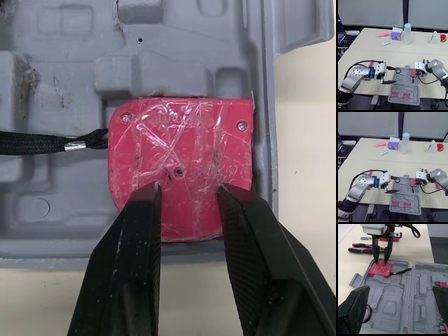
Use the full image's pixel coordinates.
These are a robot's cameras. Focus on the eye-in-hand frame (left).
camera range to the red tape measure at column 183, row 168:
104 mm
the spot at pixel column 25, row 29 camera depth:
120 mm
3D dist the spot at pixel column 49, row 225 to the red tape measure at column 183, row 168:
63 mm
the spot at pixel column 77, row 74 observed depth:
118 mm
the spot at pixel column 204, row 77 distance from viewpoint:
110 mm
